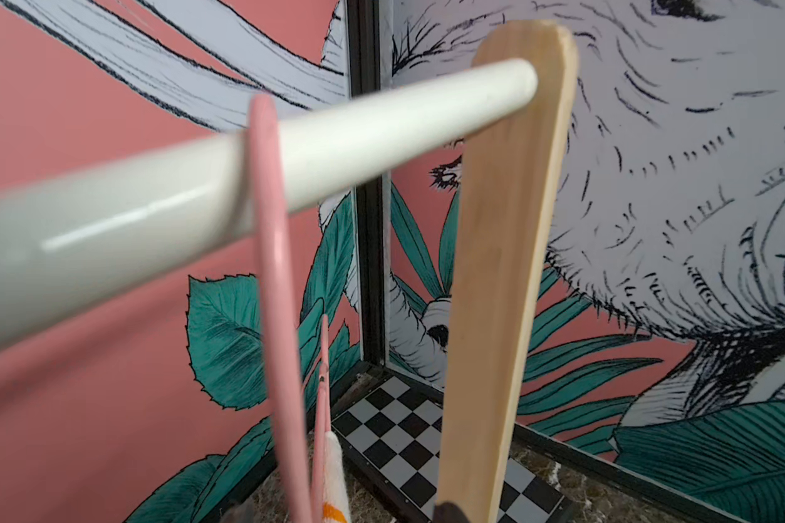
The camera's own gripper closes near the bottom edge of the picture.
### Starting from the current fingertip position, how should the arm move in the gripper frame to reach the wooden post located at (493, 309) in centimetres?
It needs 5.6 cm to the right, 1.3 cm up and 6.6 cm forward.

